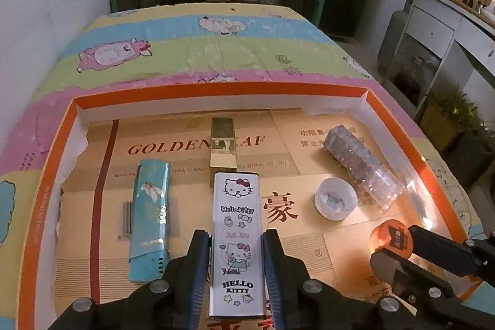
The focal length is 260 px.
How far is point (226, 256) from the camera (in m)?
0.12
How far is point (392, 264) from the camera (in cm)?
11.5
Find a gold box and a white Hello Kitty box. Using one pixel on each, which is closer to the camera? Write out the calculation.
Gold box: at (224, 147), depth ≈ 17.8 cm
White Hello Kitty box: at (237, 222), depth ≈ 12.5 cm
Compare the depths: 12.5 < 17.8
Answer: white Hello Kitty box
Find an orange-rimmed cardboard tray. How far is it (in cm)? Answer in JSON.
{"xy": [40, 215], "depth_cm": 12.7}
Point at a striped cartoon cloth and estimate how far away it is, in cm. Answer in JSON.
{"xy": [219, 46], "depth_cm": 34.2}
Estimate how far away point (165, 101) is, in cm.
21.5
